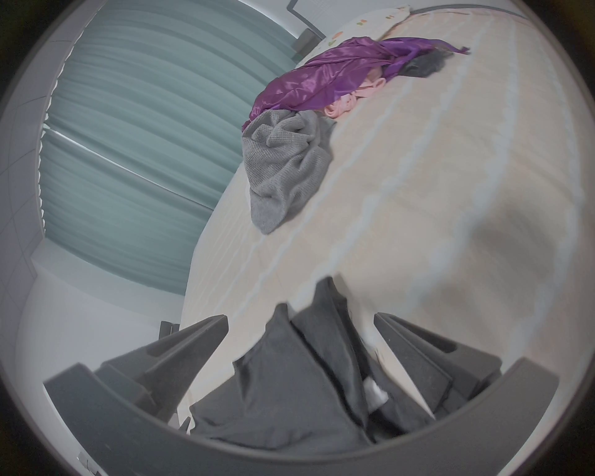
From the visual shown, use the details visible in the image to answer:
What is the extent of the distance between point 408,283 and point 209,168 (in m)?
1.552

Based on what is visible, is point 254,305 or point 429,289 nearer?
point 429,289

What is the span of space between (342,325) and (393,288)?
0.051 meters

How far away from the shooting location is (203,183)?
1290 millimetres

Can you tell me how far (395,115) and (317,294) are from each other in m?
0.237

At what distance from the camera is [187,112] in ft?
2.945

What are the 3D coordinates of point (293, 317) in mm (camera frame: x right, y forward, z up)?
(-4, 169, -89)

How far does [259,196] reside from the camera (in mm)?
262

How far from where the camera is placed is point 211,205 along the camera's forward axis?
1.427 meters

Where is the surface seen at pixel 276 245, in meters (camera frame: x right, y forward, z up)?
(-0.032, 0.248, -0.012)

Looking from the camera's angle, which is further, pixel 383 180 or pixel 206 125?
pixel 206 125

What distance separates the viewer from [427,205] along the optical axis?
0.103m

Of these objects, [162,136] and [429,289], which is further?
[162,136]

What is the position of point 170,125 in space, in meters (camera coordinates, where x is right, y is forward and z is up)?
(-1.018, 0.901, 0.903)

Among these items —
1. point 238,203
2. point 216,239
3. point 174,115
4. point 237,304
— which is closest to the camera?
point 237,304

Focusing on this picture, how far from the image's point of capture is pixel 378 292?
0.113 meters

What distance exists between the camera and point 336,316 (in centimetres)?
12.6

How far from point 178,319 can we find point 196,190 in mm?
1856

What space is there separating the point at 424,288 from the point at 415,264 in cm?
1.9

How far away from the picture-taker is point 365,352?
0.323 ft

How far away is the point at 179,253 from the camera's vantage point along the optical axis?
165.4 cm

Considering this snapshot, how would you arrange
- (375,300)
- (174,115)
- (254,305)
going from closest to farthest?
(375,300), (254,305), (174,115)

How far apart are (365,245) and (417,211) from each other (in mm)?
53
